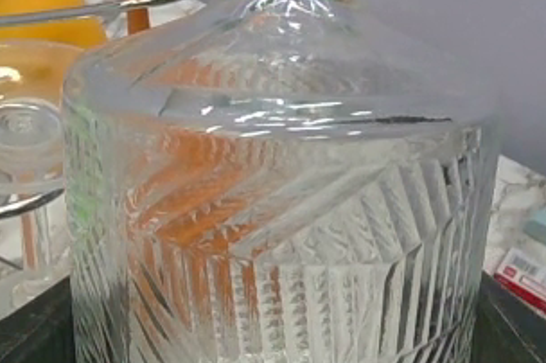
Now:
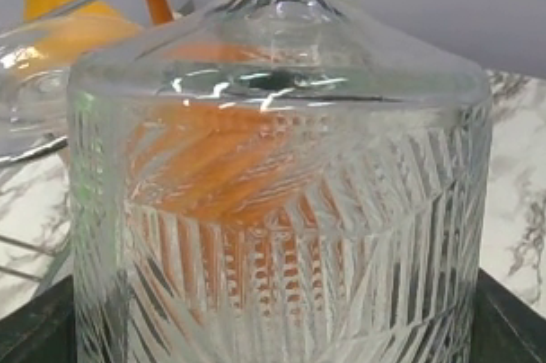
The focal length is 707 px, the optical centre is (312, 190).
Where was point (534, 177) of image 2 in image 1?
hidden
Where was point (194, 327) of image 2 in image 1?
moved
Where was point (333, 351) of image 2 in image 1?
moved
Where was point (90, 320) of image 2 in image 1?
on the gripper
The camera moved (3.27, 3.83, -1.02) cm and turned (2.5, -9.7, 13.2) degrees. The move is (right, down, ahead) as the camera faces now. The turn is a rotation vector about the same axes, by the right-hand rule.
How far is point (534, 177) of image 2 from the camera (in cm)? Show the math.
Same point in image 1: hidden, so can't triangulate
Estimated depth: about 62.7 cm
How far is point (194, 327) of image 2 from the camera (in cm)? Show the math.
Same point in image 1: it moved, so can't triangulate
Estimated depth: about 9.2 cm
